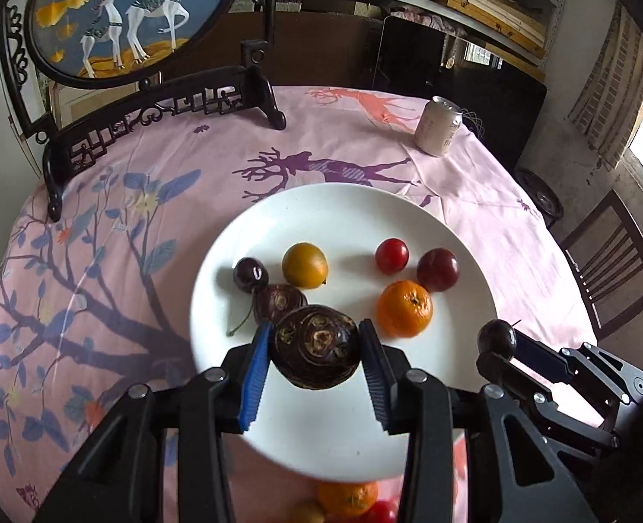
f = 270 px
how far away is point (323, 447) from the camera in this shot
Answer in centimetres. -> Looks like 14.8 cm.
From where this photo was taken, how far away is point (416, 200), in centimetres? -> It's about 29.9 cm away.
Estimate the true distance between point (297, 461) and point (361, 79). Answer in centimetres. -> About 116.0 cm apart.
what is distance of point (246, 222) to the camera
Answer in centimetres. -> It's 21.8 cm away.
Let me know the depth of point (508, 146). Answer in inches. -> Close to 42.2 in.
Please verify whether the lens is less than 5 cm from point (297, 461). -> no
